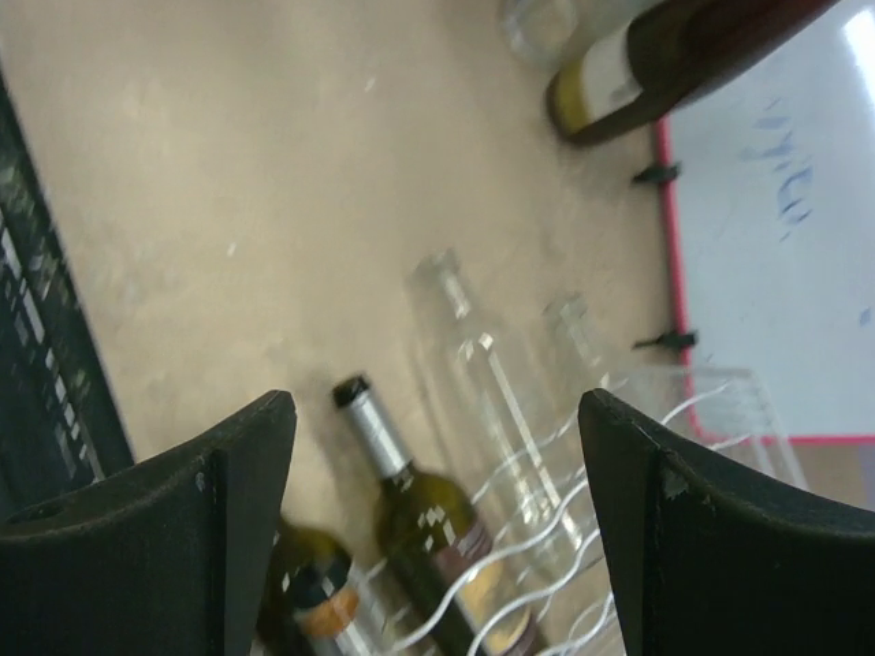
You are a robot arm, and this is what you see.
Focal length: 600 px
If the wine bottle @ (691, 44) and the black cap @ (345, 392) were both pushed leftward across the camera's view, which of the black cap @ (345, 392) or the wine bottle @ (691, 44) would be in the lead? the black cap
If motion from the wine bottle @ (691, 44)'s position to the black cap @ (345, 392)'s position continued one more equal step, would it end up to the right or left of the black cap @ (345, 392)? left
